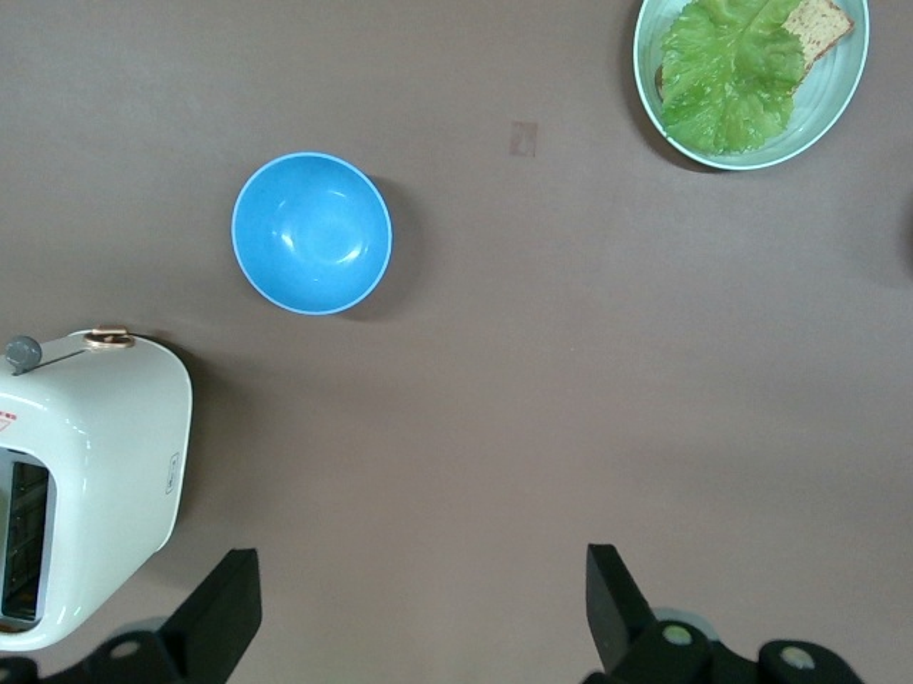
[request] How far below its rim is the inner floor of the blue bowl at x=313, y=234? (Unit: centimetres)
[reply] 4.5 centimetres
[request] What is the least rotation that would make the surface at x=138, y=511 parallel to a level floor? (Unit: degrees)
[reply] 88 deg
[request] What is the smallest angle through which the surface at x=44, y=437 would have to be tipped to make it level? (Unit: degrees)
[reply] 6 deg
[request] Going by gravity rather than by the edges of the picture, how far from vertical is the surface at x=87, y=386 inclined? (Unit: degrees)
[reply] 3 deg
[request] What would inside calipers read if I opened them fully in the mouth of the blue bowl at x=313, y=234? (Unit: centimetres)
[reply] 12.7 centimetres
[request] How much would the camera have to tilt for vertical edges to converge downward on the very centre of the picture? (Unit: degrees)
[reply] 12 deg
